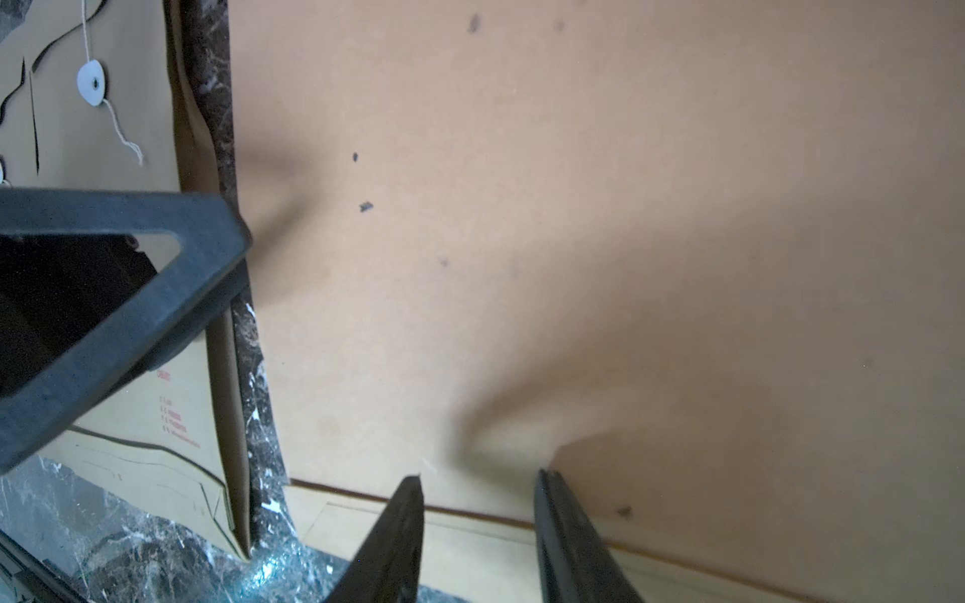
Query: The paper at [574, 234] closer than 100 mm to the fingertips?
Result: yes
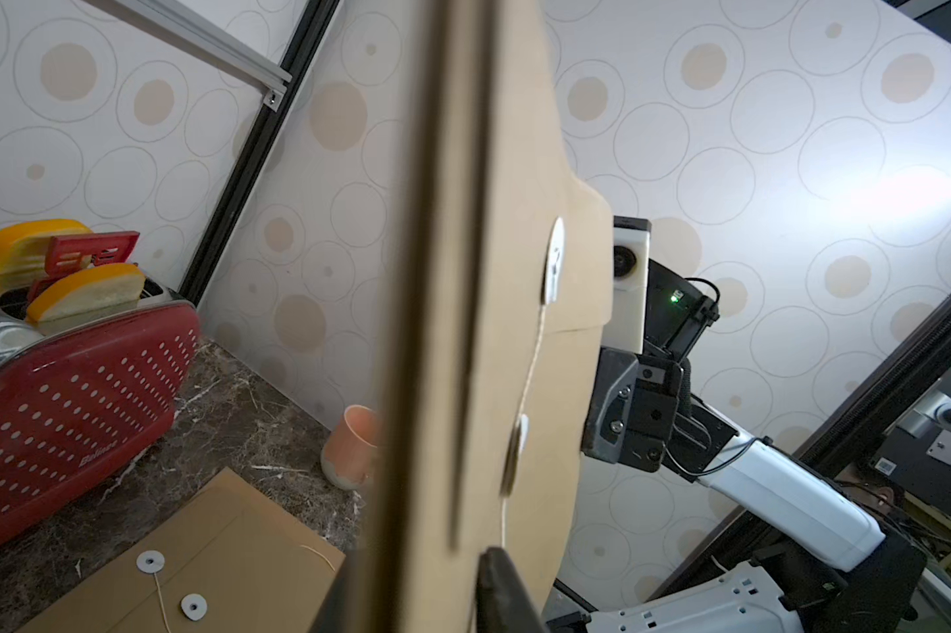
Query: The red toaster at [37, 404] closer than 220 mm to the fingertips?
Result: no
